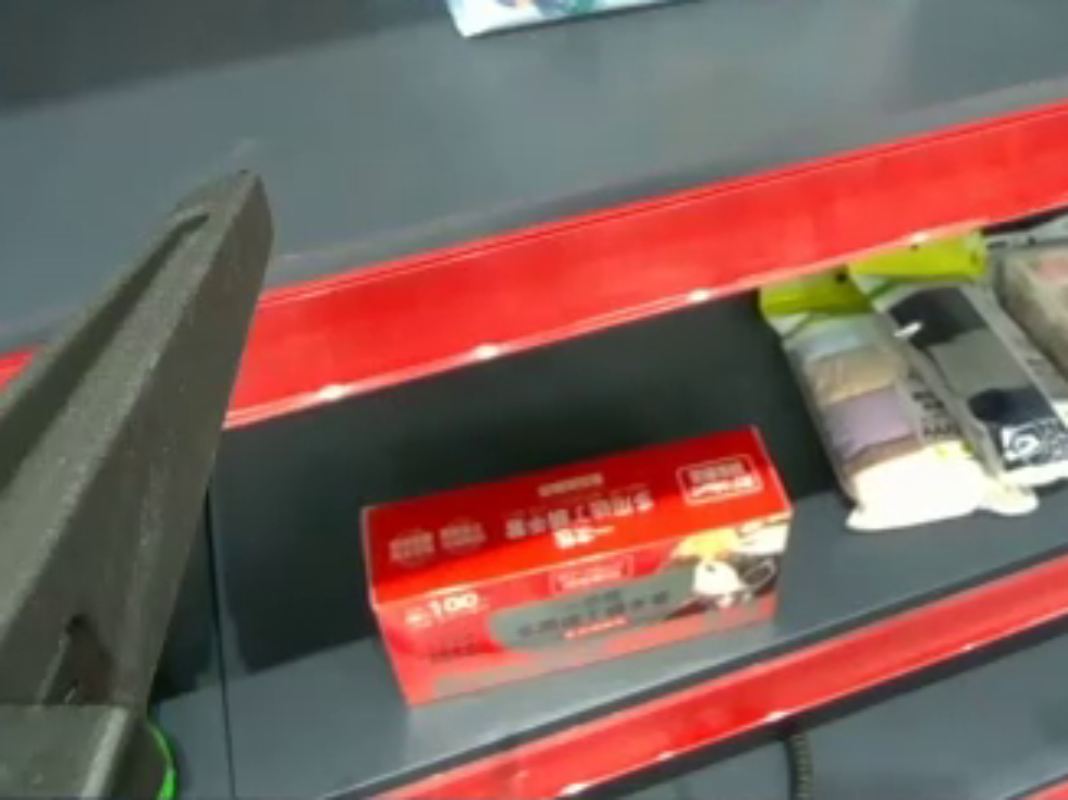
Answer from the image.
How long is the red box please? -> 232 millimetres
